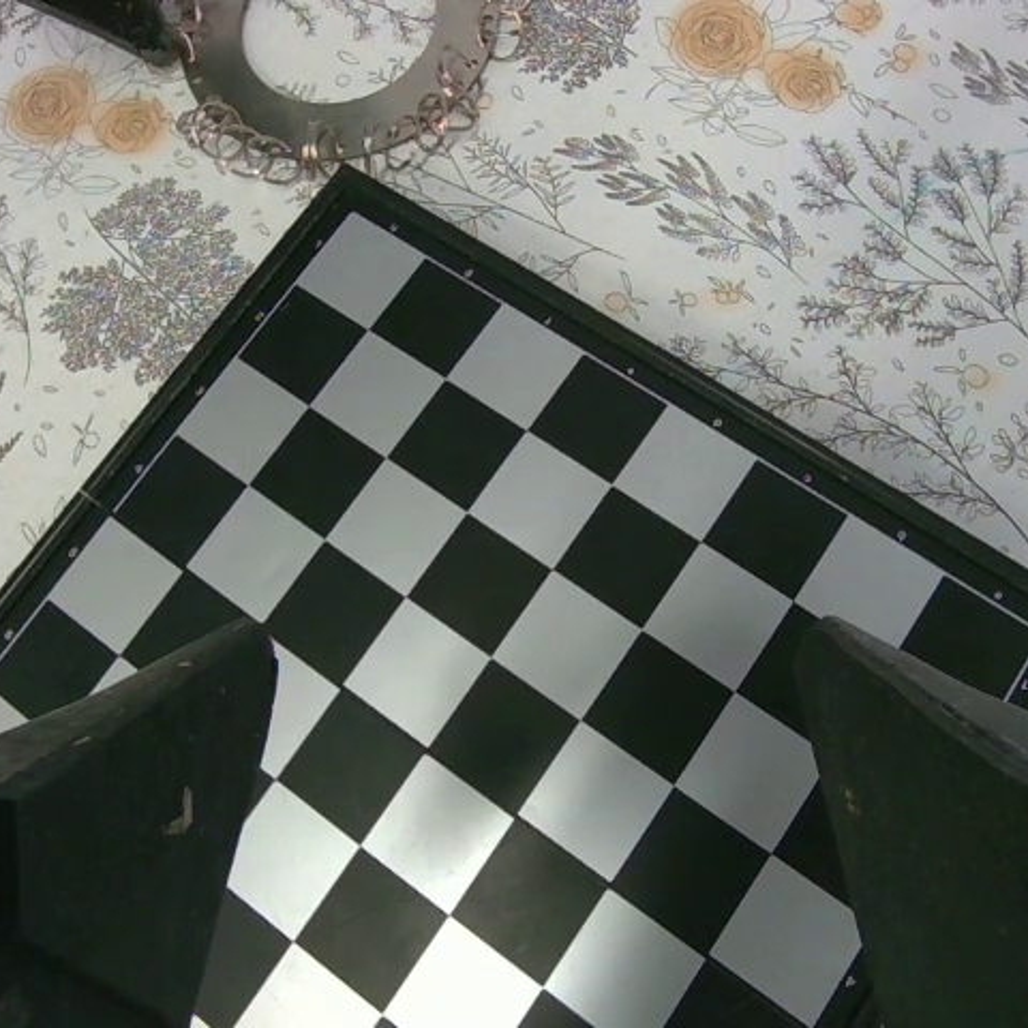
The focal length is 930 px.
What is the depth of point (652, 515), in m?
0.313
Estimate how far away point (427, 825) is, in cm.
29.4
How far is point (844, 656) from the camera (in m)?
0.128
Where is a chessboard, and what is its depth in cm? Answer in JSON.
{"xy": [545, 493], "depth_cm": 31.8}
